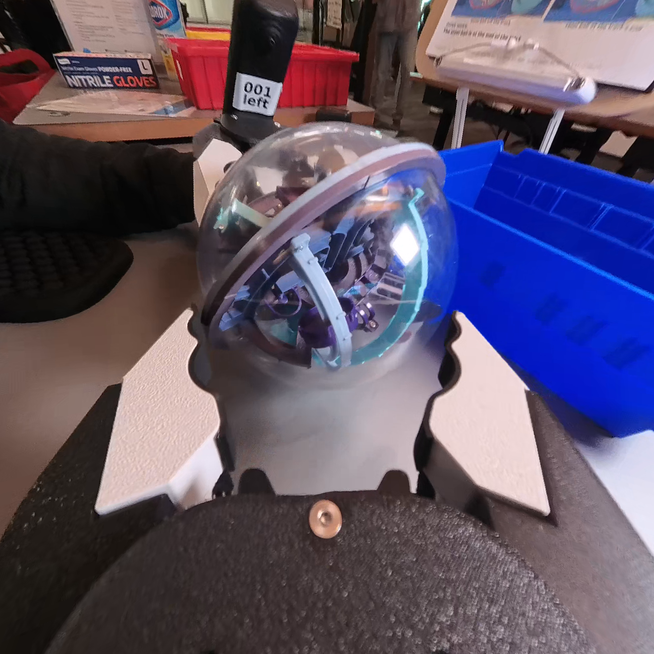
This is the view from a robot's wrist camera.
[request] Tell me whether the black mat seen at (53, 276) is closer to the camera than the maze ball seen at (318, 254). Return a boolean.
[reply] False
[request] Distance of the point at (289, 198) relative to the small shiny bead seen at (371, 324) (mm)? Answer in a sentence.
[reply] Measured point to point, the small shiny bead seen at (371, 324) and the point at (289, 198) are 66 mm apart.
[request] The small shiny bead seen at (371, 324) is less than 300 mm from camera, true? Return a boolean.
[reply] True
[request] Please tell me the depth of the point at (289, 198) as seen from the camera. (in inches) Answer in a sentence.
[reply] The distance from the camera to the point at (289, 198) is 5 in.
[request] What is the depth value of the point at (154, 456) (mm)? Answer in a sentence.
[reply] The point at (154, 456) has a depth from the camera of 64 mm.
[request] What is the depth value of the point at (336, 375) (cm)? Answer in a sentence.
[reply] Looking through the camera, the point at (336, 375) is about 14 cm away.
